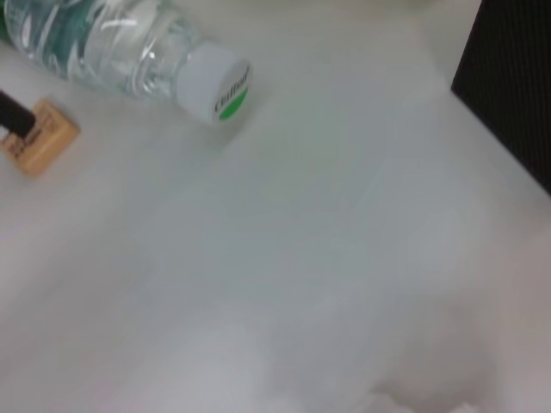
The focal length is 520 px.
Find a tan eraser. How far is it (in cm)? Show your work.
Position in the image: (38, 137)
Edges: (14, 163), (64, 113)
Apparent size = sqrt((64 - 14)**2 + (163 - 113)**2) = 71 px
Physical size ~ 3.2 cm
Distance = focal length * physical size / apparent size = 520 * 3.2 / 71 = 23.4 cm
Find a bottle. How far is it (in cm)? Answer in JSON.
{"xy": [129, 52], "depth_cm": 21.5}
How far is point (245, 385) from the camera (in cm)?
21.7
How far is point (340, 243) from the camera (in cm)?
22.3
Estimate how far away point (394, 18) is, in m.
0.24
